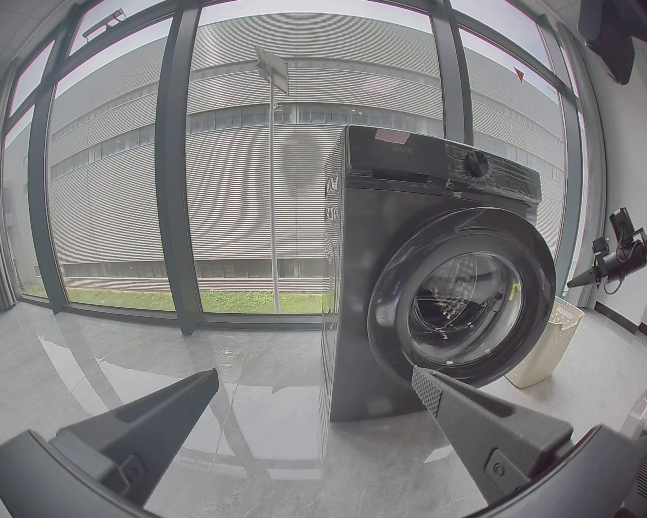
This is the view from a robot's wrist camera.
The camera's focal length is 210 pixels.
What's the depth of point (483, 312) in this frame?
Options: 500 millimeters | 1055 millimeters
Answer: 500 millimeters
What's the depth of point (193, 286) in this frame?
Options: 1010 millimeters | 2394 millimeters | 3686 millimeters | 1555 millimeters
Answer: 1010 millimeters
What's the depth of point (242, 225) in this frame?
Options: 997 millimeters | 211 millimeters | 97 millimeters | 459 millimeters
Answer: 997 millimeters
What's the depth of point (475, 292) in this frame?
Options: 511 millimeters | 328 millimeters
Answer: 511 millimeters
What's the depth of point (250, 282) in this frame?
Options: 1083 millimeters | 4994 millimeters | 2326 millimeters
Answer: 1083 millimeters
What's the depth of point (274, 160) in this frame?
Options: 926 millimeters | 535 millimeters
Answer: 926 millimeters
